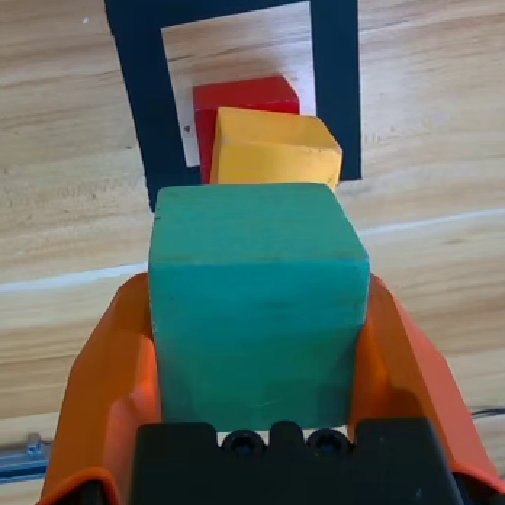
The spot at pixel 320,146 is 3.1 inches above the table.
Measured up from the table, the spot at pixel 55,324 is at 0.0 inches.
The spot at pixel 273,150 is 3.2 inches above the table.
